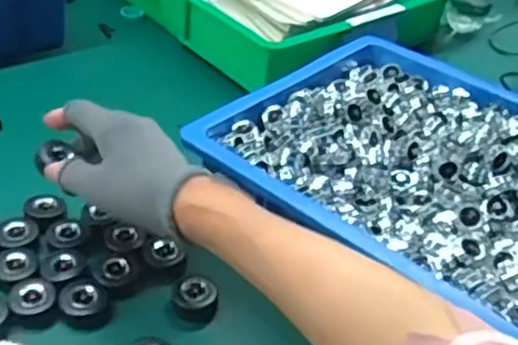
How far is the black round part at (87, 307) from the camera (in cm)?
52.1
